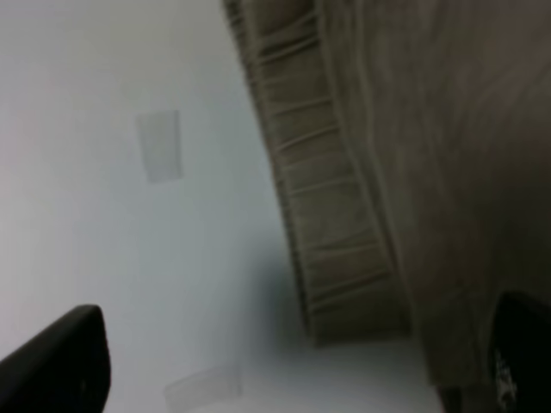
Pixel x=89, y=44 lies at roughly 8.5in from the camera.
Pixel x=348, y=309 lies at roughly 8.3in from the camera.
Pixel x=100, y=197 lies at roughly 8.4in from the camera.
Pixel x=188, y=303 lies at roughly 8.6in from the camera.
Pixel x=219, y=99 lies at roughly 8.8in from the camera.
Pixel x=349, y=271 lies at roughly 8.1in from the camera.
